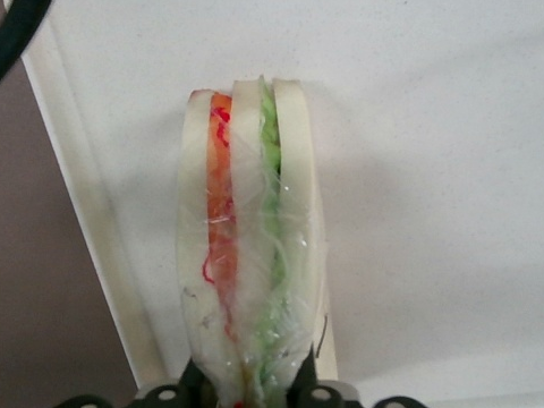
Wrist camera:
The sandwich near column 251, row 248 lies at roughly 134 millimetres from the camera.
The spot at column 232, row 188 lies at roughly 142 millimetres from the camera.
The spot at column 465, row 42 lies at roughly 172 millimetres from the camera.
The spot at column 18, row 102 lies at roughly 207 millimetres from the camera.
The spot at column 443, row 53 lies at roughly 174 millimetres from the camera.
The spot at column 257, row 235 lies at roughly 135 millimetres from the camera.
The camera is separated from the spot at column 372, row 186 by 193 millimetres.
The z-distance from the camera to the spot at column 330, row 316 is 209 millimetres.
